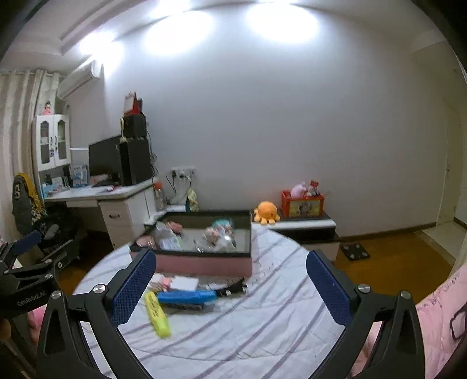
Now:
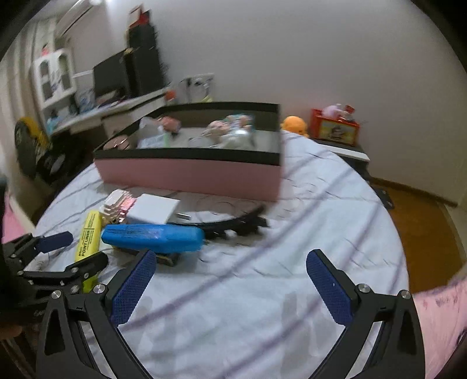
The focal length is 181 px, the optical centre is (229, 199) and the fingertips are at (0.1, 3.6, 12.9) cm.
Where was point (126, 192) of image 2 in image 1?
[162, 274]
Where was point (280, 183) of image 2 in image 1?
[252, 266]
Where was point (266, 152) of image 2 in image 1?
[243, 253]
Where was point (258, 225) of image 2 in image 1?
[242, 287]
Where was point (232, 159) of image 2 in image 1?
[225, 257]
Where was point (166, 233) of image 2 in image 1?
[198, 294]
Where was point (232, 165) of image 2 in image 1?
[226, 260]
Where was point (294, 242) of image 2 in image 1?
[261, 293]
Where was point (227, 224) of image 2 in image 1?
[226, 289]
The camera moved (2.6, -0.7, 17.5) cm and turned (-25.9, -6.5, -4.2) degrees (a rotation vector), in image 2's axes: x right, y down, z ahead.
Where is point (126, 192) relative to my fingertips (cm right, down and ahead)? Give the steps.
Same point in image 1: (162, 274)
Lens distortion: large, but it mostly cancels out here
Without the rotation = (162, 274) rotated by (25.9, 6.5, 4.2) degrees = (187, 183)
Parallax in x = 187 - 126 = 61 px
Pixels from centre = 187 - 229 = -42 px
Depth = (focal length * move right - pixels from centre * move ahead) / parallax = (181 * 2.6 - (-42) * 17.5) / 61 = (470.6 - (-735)) / 61 = 1205.6 / 61 = 19.8 cm
Right of the camera ≈ -12.9 cm
Down from the camera ≈ -0.9 cm
Offset = (right, down, depth) - fingertips = (-12.9, -0.9, 19.8) - (0.1, 3.6, 12.9) = (-13.0, -4.5, 6.9) cm
Between the fingers? no
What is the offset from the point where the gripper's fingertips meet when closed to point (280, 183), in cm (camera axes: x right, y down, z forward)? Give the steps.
Same point in image 1: (252, 266)
Lens distortion: too large to triangulate
Depth by eye ≈ 17.7 cm
Right of the camera = (x - centre x) * depth / focal length = (280 - 229) * 17.7 / 181 = 5.0 cm
Down from the camera = (y - centre y) * depth / focal length = (183 - 199) * 17.7 / 181 = -1.6 cm
Offset = (right, down, depth) - fingertips = (5.0, -1.6, 17.7) - (0.1, 3.6, 12.9) = (4.9, -5.2, 4.8) cm
Between the fingers? no
